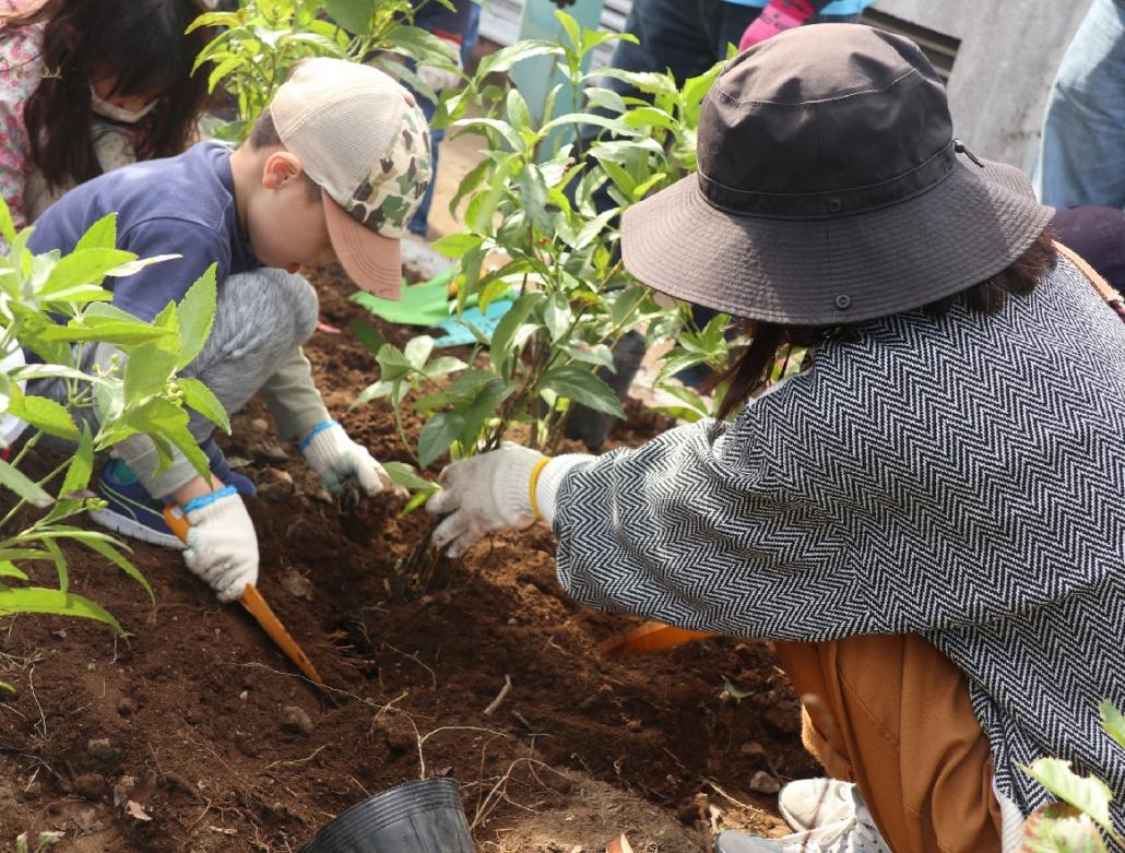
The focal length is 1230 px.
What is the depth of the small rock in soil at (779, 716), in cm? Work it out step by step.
Edges: (762, 717), (800, 717)
Real span ≈ 6.2 cm
Apparent span = 800 - 762 = 38 px
Distance = focal length * real span / apparent span = 1230 * 6.2 / 38 = 200.7 cm
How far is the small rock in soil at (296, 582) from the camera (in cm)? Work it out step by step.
Edges: (283, 574), (313, 595)
Real span ≈ 6.1 cm
Apparent span = sqrt((313 - 283)^2 + (595 - 574)^2) = 37 px
Distance = focal length * real span / apparent span = 1230 * 6.1 / 37 = 202.8 cm
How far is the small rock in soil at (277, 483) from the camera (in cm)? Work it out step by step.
Edges: (260, 485), (295, 485)
Real span ≈ 6.4 cm
Apparent span = 295 - 260 = 35 px
Distance = focal length * real span / apparent span = 1230 * 6.4 / 35 = 224.9 cm
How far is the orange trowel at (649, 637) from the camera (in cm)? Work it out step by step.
Edges: (601, 652), (712, 634)
Real span ≈ 16.4 cm
Apparent span = sqrt((712 - 601)^2 + (652 - 634)^2) = 112 px
Distance = focal length * real span / apparent span = 1230 * 16.4 / 112 = 180.1 cm
